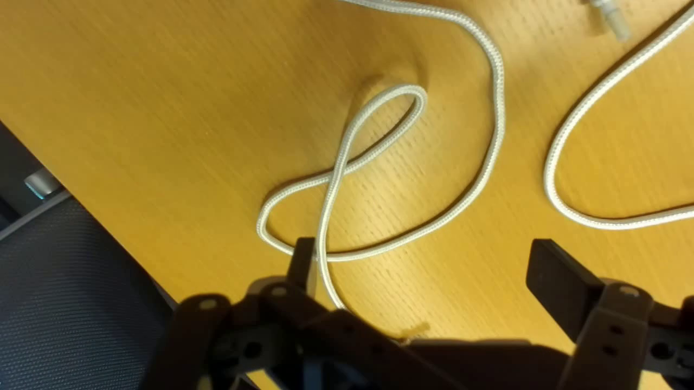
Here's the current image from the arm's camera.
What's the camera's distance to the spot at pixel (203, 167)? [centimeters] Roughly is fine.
28 cm.
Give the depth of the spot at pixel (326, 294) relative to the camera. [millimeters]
320 mm.
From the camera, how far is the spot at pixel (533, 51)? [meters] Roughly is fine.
0.21 m from the camera.
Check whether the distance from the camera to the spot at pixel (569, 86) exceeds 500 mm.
No
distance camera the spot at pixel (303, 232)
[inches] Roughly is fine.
About 12 in from the camera.
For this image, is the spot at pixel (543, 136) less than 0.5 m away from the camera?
Yes
